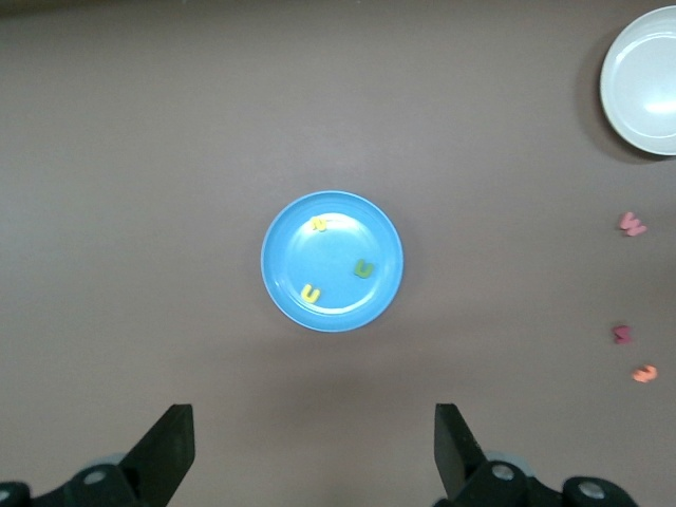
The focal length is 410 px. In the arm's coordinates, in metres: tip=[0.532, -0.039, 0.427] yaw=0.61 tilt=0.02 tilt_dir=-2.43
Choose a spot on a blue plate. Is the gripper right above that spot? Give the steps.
Blue plate: at (332, 256)
Spot straight below the gripper: (341, 274)
Offset right in the picture ≈ -0.013 m
Offset up in the picture ≈ 0.026 m
Picture right, in the arm's axes = (cos(yaw), sin(yaw)) = (cos(0.61), sin(0.61)) = (0.820, 0.573)
Picture up, in the arm's axes = (-sin(yaw), cos(yaw)) = (-0.573, 0.820)
Move = offset right * picture right + offset up * picture up = -0.013 * (0.820, 0.573) + 0.026 * (-0.573, 0.820) = (-0.026, 0.014) m
New position = tip + move = (0.532, -0.039) + (-0.026, 0.014) = (0.506, -0.025) m
Distance to move = sqrt((-0.026)^2 + 0.014^2) = 0.030 m
Lined up (within 0.02 m)? 0.030 >= 0.02, so no
